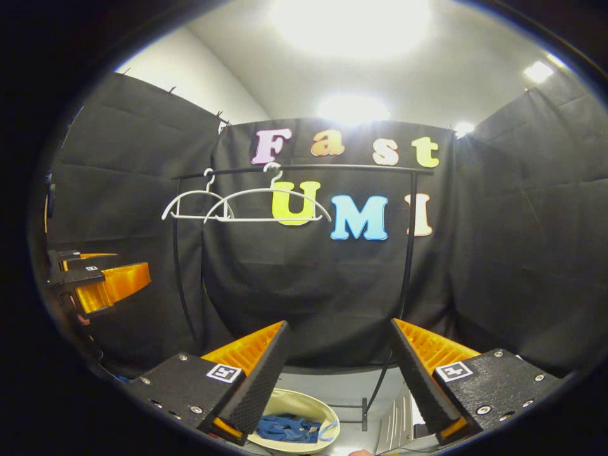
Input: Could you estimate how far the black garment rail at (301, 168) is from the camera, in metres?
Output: Depth: 0.566 m.
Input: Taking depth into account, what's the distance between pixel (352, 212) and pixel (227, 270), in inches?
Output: Roughly 35.0 in.
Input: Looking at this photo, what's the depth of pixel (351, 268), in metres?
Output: Around 1.107 m.
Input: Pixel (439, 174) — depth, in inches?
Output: Around 41.2 in.
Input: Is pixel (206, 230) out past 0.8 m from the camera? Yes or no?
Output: Yes
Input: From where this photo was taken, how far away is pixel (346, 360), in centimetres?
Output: Somewhere near 100.9 cm.
